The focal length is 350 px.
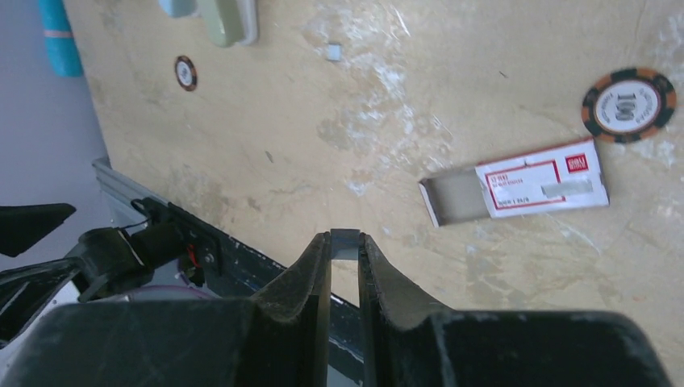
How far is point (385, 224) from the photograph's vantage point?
31.5cm

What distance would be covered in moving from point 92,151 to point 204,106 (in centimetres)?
42.4

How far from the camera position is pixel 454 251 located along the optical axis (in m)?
0.28

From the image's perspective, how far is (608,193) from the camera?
0.656ft

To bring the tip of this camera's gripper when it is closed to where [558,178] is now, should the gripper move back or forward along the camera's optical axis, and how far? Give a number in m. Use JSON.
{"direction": "forward", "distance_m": 0.060}

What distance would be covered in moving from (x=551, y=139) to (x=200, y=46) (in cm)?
35.1

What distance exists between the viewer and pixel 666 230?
0.20m

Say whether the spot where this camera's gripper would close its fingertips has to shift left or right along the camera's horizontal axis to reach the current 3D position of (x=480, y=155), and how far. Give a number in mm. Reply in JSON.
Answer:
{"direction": "right", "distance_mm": 93}

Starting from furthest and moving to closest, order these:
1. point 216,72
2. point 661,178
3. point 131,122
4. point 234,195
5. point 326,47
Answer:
point 131,122, point 234,195, point 216,72, point 326,47, point 661,178

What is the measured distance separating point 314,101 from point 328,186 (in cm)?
8.1

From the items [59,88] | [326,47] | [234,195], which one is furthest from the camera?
[59,88]

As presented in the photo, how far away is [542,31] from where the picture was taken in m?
0.20

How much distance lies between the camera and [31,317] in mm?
306

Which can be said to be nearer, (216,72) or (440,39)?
(440,39)

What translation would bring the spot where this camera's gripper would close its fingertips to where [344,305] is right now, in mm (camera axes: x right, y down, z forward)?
(-3, 93, 240)

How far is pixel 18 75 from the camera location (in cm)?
55.5

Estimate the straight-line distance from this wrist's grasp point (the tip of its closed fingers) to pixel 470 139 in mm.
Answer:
144

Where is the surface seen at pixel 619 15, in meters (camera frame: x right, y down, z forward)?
(0.137, -0.093, 0.176)

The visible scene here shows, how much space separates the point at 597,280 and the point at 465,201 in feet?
0.32

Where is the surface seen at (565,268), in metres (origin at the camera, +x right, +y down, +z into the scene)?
(0.148, 0.047, 0.236)

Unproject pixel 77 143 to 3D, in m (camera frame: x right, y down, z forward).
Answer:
(-0.509, -0.104, 0.651)

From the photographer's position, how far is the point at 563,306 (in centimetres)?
24.7

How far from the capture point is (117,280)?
0.45 m

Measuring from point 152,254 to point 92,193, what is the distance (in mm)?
324

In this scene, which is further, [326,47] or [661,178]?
[326,47]

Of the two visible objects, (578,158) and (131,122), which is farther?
(131,122)

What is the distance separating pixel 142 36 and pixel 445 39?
1.294 ft
